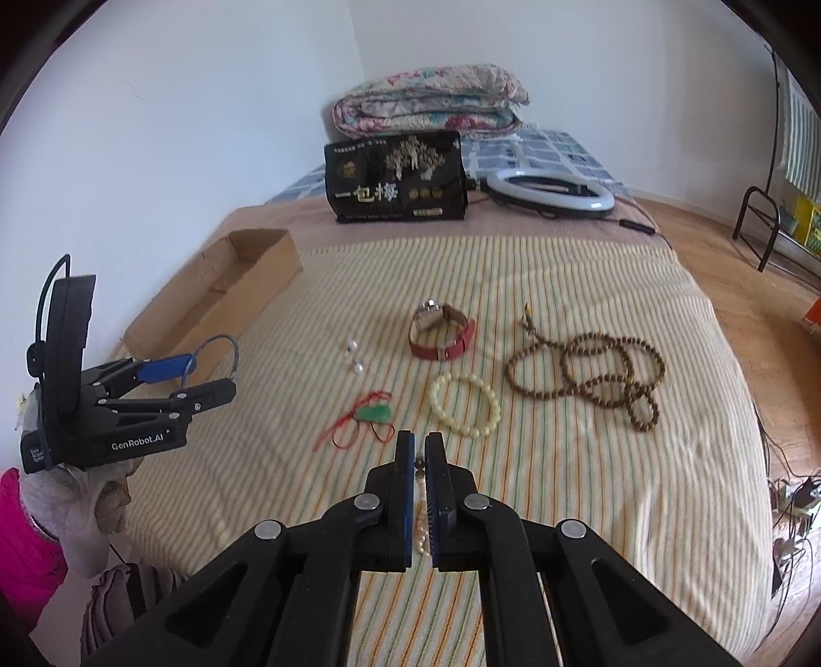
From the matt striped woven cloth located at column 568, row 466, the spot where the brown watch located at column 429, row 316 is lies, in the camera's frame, 99 mm to the left, 119 mm up and 98 mm forward.
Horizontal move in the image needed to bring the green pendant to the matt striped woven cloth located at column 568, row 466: right.
